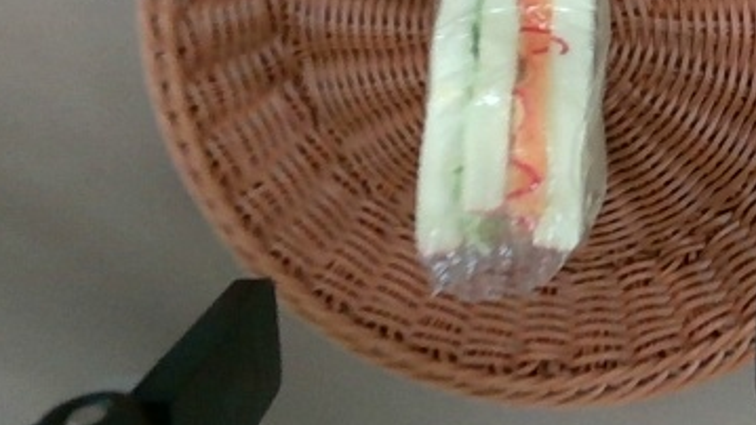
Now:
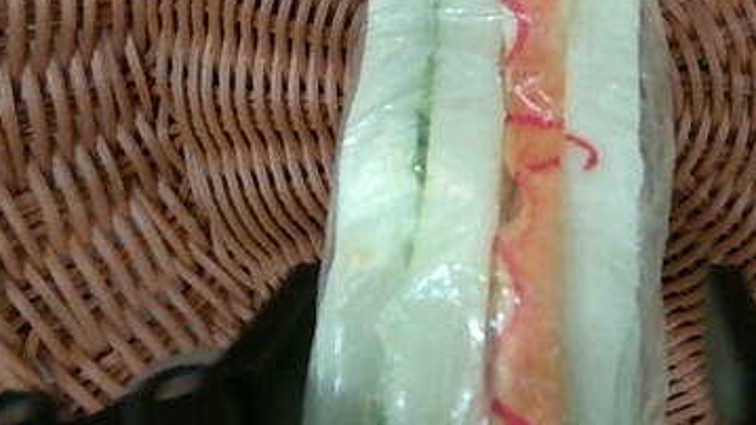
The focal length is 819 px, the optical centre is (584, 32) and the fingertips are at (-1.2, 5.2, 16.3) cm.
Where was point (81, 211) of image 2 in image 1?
[244, 96]
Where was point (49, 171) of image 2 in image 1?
[227, 69]
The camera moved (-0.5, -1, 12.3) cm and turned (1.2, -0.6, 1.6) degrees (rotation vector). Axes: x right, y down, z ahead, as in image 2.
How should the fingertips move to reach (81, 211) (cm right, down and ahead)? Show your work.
Match in image 1: (244, 96)
Lens distortion: small
Without the rotation = (244, 96) rotated by (-1.2, 0.6, -1.6) degrees = (256, 122)
Shift in x = 256 - 81 = 175 px
Pixels from centre = 256 - 584 = -328 px
Depth = (focal length * move right - pixels from centre * move ahead) / shift = (819 * (-0.5) - (-328) * 12.3) / 175 = (-409.5 - (-4034.4)) / 175 = 3624.9 / 175 = 20.7 cm
Right of the camera ~ -12.9 cm
Down from the camera ~ 4.6 cm
From the fingertips = (right, down, depth) - fingertips = (-12.9, 4.6, 20.7) - (-1.2, 5.2, 16.3) = (-11.7, -0.6, 4.4) cm
Would the fingertips close on that exact spot? no
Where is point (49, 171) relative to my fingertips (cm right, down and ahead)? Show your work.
Match in image 1: (227, 69)
Lens distortion: small
Without the rotation = (227, 69) rotated by (-1.2, 0.6, -1.6) degrees = (238, 96)
Shift in x = 238 - 49 = 189 px
Pixels from centre = 238 - 584 = -346 px
Depth = (focal length * move right - pixels from centre * move ahead) / shift = (819 * (-0.5) - (-346) * 12.3) / 189 = (-409.5 - (-4255.8)) / 189 = 3846.3 / 189 = 20.4 cm
Right of the camera ~ -13.5 cm
Down from the camera ~ 3.5 cm
From the fingertips = (right, down, depth) - fingertips = (-13.5, 3.5, 20.4) - (-1.2, 5.2, 16.3) = (-12.3, -1.7, 4.1) cm
Would the fingertips close on that exact spot? no
